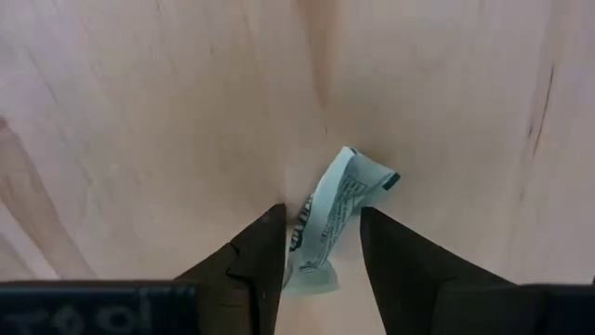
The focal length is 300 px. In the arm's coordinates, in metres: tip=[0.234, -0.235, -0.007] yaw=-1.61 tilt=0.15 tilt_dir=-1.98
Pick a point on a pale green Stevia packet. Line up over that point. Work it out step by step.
Pale green Stevia packet: at (356, 180)
Going straight down, the gripper lands at: (327, 222)
Error right in the image ≈ 0.008 m
Error up in the image ≈ 0.017 m
Image right, in the arm's axes = (cos(yaw), sin(yaw)) = (cos(-1.61), sin(-1.61)) = (-0.039, -0.999)
Image up, in the arm's axes = (-sin(yaw), cos(yaw)) = (0.999, -0.039)
Move = error right * image right + error up * image up = 0.008 * (-0.039, -0.999) + 0.017 * (0.999, -0.039) = (0.017, -0.009) m
New position = tip + move = (0.234, -0.235) + (0.017, -0.009) = (0.251, -0.244) m
Distance to move = sqrt(0.017^2 + (-0.009)^2) = 0.019 m
Lined up before the move (within 0.02 m)? 0.019 < 0.02, so yes
